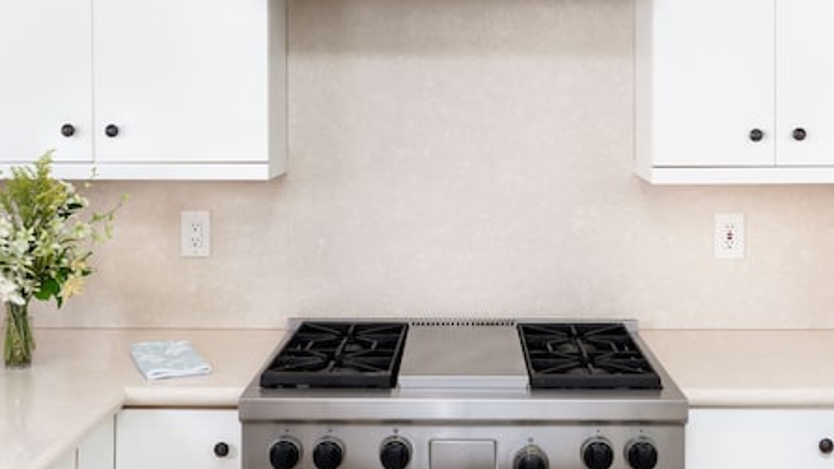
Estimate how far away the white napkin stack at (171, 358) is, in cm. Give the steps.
Opposite edges: (136, 368), (209, 363)
True size ≈ 16.9 cm
Size in the image = √((209 - 136)² + (368 - 363)²) = 73 px
Focal length ≈ 920 px
Distance from the camera = focal length × true size / size in the image = 920 × 16.9 / 73 = 213.0 cm
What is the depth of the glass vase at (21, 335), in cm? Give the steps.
Opposite edges: (21, 304), (18, 368)
True size ≈ 14.7 cm
Size in the image = √((21 - 18)² + (368 - 304)²) = 64 px
Distance from the camera = focal length × true size / size in the image = 920 × 14.7 / 64 = 211.3 cm
